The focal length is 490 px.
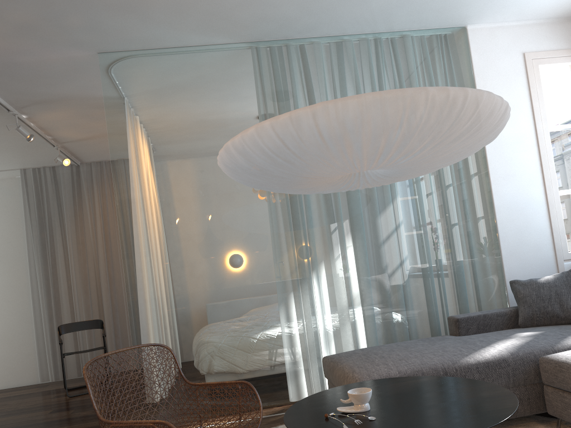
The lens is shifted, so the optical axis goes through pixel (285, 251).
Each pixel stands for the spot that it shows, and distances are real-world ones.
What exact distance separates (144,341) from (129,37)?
2139 millimetres

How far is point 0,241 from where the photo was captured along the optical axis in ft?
21.5

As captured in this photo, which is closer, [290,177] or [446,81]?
[290,177]

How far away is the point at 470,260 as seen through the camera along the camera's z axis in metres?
3.84

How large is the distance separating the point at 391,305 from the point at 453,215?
33.7 inches

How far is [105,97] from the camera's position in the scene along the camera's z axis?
3.58 m

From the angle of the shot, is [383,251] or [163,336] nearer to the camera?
[163,336]

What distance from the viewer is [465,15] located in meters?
3.78

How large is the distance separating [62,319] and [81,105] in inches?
117

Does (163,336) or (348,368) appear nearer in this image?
(348,368)

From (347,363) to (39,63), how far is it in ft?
10.1

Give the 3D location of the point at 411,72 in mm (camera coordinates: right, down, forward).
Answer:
(993, -1407, 3877)

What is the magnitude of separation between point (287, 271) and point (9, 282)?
4668mm

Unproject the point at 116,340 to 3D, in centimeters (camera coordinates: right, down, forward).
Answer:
(-216, 114, 631)

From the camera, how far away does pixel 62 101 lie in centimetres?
439

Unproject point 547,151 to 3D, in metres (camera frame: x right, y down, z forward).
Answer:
(2.11, -0.80, 3.96)

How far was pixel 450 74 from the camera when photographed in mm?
3911

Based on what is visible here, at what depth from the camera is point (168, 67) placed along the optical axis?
365 centimetres

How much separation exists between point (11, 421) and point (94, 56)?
3.31 metres

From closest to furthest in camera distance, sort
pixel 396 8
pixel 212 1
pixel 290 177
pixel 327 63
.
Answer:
pixel 290 177
pixel 212 1
pixel 396 8
pixel 327 63

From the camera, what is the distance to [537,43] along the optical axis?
4.02 meters

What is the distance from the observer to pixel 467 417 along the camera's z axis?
1591 millimetres

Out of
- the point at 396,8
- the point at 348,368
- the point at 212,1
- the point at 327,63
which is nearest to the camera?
the point at 348,368
